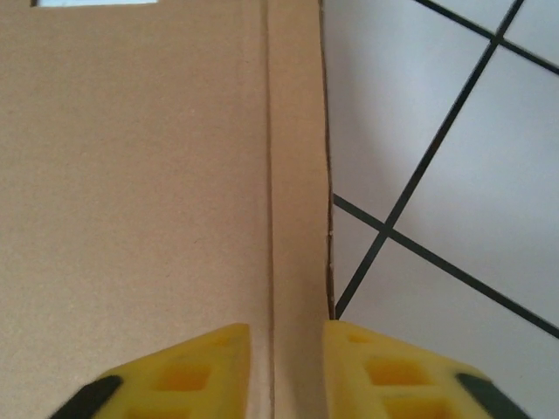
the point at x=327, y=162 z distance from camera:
14.6 centimetres
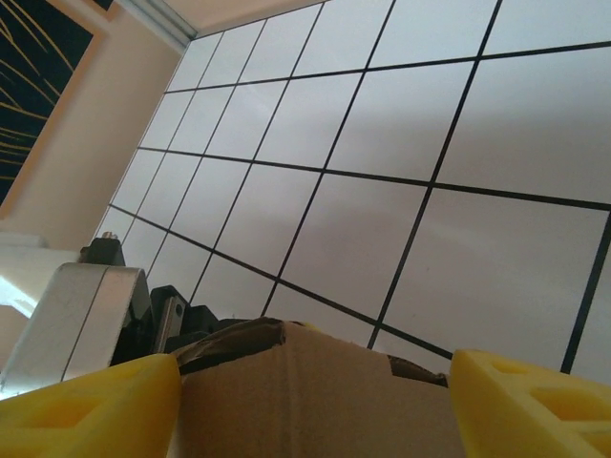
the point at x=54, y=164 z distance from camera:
58.1 centimetres
